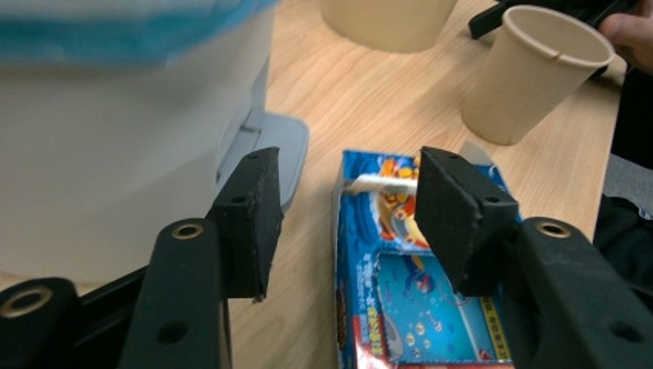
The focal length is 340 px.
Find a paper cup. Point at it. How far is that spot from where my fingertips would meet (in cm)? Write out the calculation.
Where the fingertips would meet: pixel (341, 170), depth: about 10.8 cm
Paper cup: pixel (395, 26), depth: about 31.5 cm
Ahead = object depth - fingertip depth = 31.5 - 10.8 = 20.7 cm
Right of the fingertips: about 6.0 cm
Down from the fingertips: about -14.5 cm
Distance = sqrt(ahead^2 + right^2 + down^2) = sqrt(20.7^2 + 6.0^2 + (-14.5)^2) = 26.0 cm
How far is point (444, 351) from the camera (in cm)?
15.7
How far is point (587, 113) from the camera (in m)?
0.330
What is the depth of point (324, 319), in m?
0.164
